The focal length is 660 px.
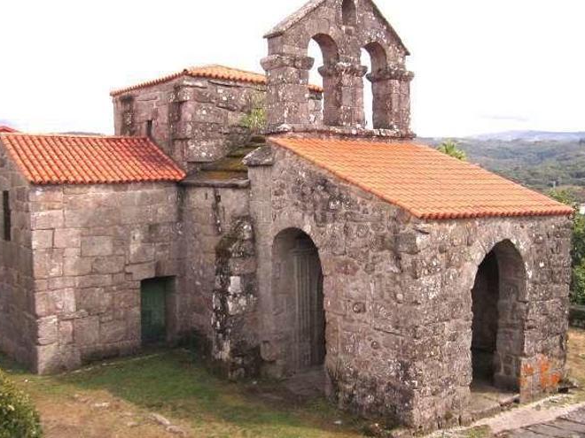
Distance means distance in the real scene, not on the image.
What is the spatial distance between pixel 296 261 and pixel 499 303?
344 centimetres

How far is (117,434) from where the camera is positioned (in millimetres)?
9076

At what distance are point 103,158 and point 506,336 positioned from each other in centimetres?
811

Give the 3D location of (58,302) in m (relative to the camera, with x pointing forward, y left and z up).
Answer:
(11.81, 4.12, -1.47)

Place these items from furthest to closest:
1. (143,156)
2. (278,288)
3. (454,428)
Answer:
(143,156) > (278,288) > (454,428)

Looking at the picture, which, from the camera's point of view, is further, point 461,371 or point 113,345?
point 113,345

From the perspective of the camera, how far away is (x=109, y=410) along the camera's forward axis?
9984 millimetres

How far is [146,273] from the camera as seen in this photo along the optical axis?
12.9 meters

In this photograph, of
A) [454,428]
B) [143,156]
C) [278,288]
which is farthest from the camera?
[143,156]

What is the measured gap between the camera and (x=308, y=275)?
1159cm

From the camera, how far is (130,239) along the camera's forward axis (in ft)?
41.5

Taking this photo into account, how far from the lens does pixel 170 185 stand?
13136 mm

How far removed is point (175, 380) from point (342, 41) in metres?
6.60

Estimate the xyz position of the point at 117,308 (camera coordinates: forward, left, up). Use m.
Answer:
(12.52, 3.28, -1.68)

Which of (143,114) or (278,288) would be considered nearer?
(278,288)

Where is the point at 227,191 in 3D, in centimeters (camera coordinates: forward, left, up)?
(1202, 118, 50)

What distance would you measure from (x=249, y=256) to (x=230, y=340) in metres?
1.43

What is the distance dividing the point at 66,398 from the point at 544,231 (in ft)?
26.3

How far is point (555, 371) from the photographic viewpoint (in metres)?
10.6

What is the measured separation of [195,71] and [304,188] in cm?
456

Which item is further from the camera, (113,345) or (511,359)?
(113,345)

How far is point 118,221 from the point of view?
12470 mm

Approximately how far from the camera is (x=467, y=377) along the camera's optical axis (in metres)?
9.21
